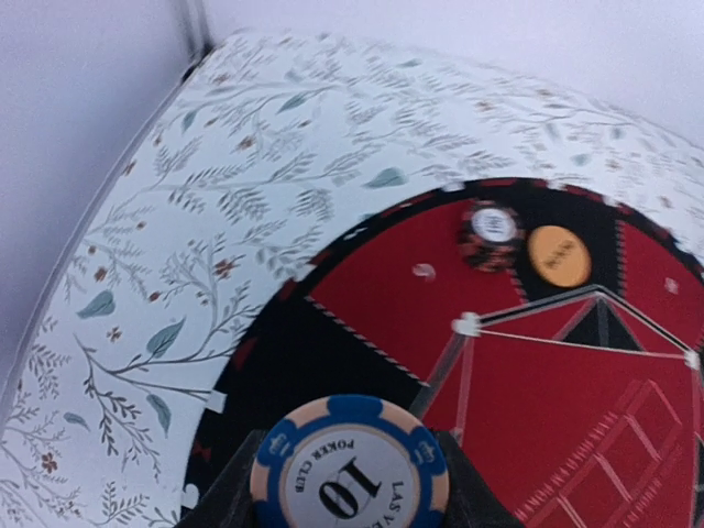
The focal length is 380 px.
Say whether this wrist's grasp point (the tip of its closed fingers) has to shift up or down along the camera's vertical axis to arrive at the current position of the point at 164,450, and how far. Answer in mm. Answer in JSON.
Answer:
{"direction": "down", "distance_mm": 57}

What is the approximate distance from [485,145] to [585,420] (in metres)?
0.226

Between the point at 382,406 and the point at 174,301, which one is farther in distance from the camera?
the point at 174,301

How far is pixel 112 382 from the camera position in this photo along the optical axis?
193 mm

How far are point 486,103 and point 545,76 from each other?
0.112 meters

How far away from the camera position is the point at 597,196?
0.273m

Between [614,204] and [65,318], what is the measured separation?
0.445 m

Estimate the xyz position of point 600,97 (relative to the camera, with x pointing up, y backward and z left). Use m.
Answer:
(0.191, -0.347, -0.297)

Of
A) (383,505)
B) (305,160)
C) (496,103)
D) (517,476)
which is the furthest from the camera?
(496,103)

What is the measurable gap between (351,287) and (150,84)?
0.329 meters

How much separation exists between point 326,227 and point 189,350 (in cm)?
11.8

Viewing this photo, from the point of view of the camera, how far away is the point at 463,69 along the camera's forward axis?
1.149 ft

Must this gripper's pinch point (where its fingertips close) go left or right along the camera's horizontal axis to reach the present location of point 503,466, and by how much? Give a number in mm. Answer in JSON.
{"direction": "right", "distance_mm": 86}

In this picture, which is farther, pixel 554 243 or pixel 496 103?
pixel 496 103

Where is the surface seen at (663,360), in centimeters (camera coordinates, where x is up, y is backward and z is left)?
(-7.5, -20.3, -23.4)

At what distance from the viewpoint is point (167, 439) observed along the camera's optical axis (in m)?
0.180

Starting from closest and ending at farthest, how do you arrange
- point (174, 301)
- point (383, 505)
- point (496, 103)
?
point (383, 505) → point (174, 301) → point (496, 103)

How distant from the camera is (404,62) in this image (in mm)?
349

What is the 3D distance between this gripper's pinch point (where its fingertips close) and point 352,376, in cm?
10.8

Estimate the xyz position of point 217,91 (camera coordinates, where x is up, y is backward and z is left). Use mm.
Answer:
(160, -321, 126)

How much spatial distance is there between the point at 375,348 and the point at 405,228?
0.277 feet

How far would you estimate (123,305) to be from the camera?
0.713ft

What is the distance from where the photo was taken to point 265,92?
1.046 feet

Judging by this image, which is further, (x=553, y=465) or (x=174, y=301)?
(x=174, y=301)

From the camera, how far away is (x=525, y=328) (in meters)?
0.216

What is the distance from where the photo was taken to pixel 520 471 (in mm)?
174

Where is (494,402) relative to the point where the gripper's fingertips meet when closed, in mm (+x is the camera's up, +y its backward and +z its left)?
(-30, -101, -84)
